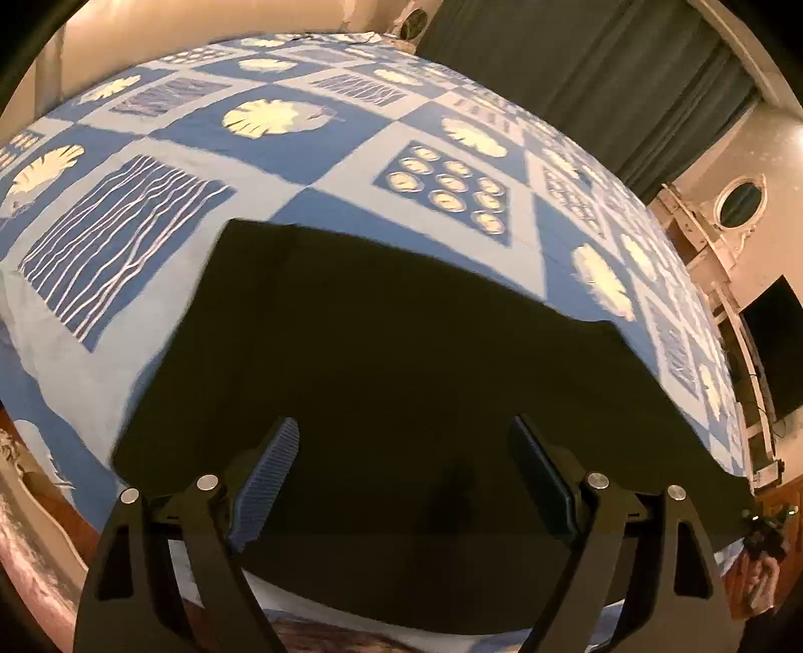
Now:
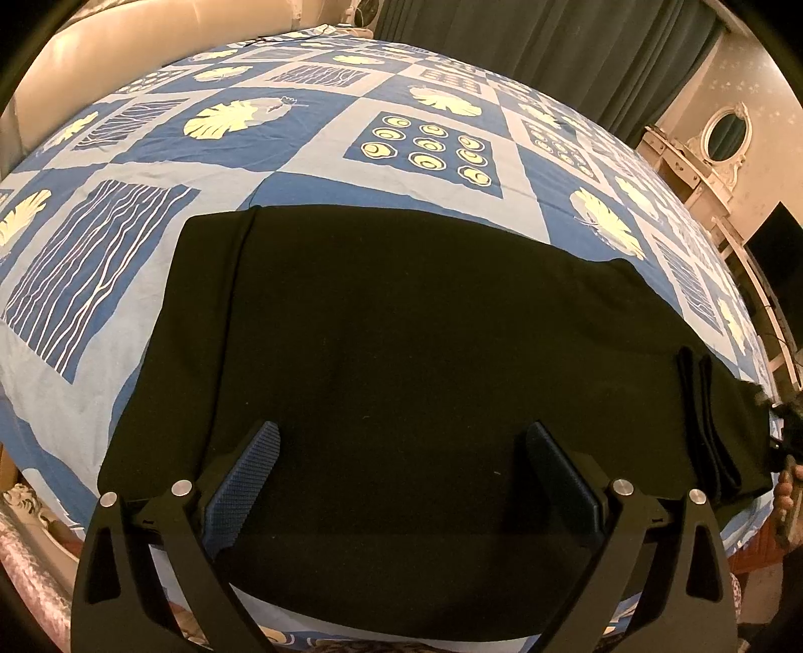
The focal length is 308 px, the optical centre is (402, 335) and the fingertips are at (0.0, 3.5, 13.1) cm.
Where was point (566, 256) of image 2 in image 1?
[557, 314]
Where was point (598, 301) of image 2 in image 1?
[582, 359]
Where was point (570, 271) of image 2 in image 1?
[559, 329]
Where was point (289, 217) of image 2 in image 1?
[322, 242]
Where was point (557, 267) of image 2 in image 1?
[548, 323]
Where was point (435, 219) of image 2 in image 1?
[445, 269]
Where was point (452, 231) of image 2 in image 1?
[460, 278]
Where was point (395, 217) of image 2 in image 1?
[409, 261]
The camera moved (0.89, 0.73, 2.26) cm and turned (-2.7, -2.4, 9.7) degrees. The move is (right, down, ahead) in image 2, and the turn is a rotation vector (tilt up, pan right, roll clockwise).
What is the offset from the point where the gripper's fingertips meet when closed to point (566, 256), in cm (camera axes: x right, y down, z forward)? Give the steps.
Same point in image 1: (557, 314)
Lens distortion: too large to triangulate
Depth by eye ≈ 17.9 cm
Right of the camera ≈ 11.0 cm
Down from the camera ≈ -5.3 cm
From the fingertips = (right, down, depth) - fingertips = (11.0, -5.3, 17.9) - (0.0, 3.5, 13.1) = (11.0, -8.8, 4.8) cm
If I closed now, would that point be between the fingertips? no
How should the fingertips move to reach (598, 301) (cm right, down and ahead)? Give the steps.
Same point in image 1: (582, 359)
Lens distortion: too large to triangulate
Depth by eye ≈ 17.1 cm
Right of the camera ≈ 12.8 cm
Down from the camera ≈ -2.2 cm
From the fingertips = (right, down, depth) - fingertips = (12.8, -2.2, 17.1) - (0.0, 3.5, 13.1) = (12.8, -5.7, 4.0) cm
If I closed now, would that point be between the fingertips? no
